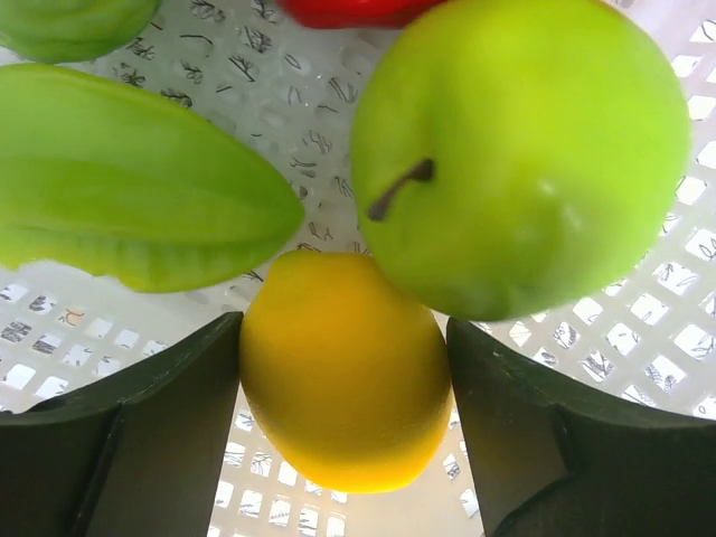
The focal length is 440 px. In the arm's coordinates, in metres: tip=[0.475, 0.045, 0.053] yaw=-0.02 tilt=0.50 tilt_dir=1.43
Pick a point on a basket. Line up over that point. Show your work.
Basket: at (280, 84)
Spot straight below the gripper: (345, 325)
Error right in the image ≈ -0.020 m
Error up in the image ≈ 0.076 m
Image right, in the arm's axes = (cos(yaw), sin(yaw)) = (cos(-0.02), sin(-0.02)) = (1.000, -0.020)
Image up, in the arm's axes = (-sin(yaw), cos(yaw)) = (0.020, 1.000)
Move = error right × image right + error up × image up = -0.020 × (1.000, -0.020) + 0.076 × (0.020, 1.000) = (-0.018, 0.076) m
Goal = tip + move = (0.475, 0.045) + (-0.018, 0.076) = (0.457, 0.121) m
Length of the move = √((-0.018)² + 0.076²) = 0.078 m
Lined up before the move (within 0.02 m)? 0.078 ≥ 0.02, so no
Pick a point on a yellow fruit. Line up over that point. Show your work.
Yellow fruit: at (344, 358)
Spot straight below the gripper: (345, 325)
Error right in the image ≈ -0.001 m
Error up in the image ≈ 0.006 m (as if seen from straight overhead; perspective puts the point's pixel below the landing spot)
Image right, in the arm's axes = (cos(yaw), sin(yaw)) = (cos(-0.02), sin(-0.02)) = (1.000, -0.020)
Image up, in the arm's axes = (-sin(yaw), cos(yaw)) = (0.020, 1.000)
Move = error right × image right + error up × image up = -0.001 × (1.000, -0.020) + 0.006 × (0.020, 1.000) = (-0.001, 0.006) m
Goal = tip + move = (0.475, 0.045) + (-0.001, 0.006) = (0.474, 0.051) m
Length of the move = √((-0.001)² + 0.006²) = 0.006 m
Lined up before the move (within 0.02 m)? 0.006 < 0.02, so yes
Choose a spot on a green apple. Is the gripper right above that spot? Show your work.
Green apple: at (520, 137)
Spot straight below the gripper: (345, 325)
Error right in the image ≈ 0.030 m
Error up in the image ≈ 0.066 m
Image right, in the arm's axes = (cos(yaw), sin(yaw)) = (cos(-0.02), sin(-0.02)) = (1.000, -0.020)
Image up, in the arm's axes = (-sin(yaw), cos(yaw)) = (0.020, 1.000)
Move = error right × image right + error up × image up = 0.030 × (1.000, -0.020) + 0.066 × (0.020, 1.000) = (0.031, 0.065) m
Goal = tip + move = (0.475, 0.045) + (0.031, 0.065) = (0.506, 0.110) m
Length of the move = √(0.031² + 0.065²) = 0.072 m
Lined up (within 0.02 m)? 0.072 ≥ 0.02, so no
